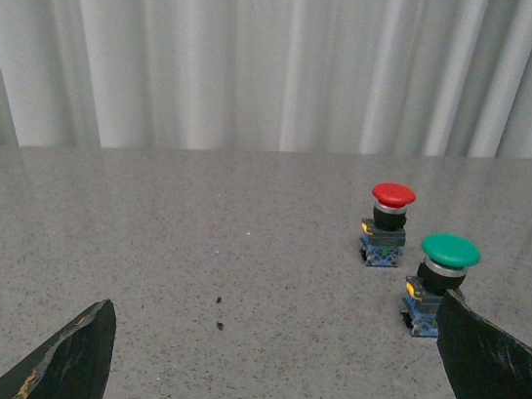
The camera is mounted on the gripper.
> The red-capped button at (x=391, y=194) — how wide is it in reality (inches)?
Best guess: 1.4 inches.
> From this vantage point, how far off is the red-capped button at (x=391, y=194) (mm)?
The camera is 351 millimeters from the red-capped button at (x=391, y=194).
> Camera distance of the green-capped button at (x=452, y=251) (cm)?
The camera is 27.1 centimeters from the green-capped button at (x=452, y=251).
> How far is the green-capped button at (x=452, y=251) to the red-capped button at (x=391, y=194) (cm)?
About 9.3 centimeters.
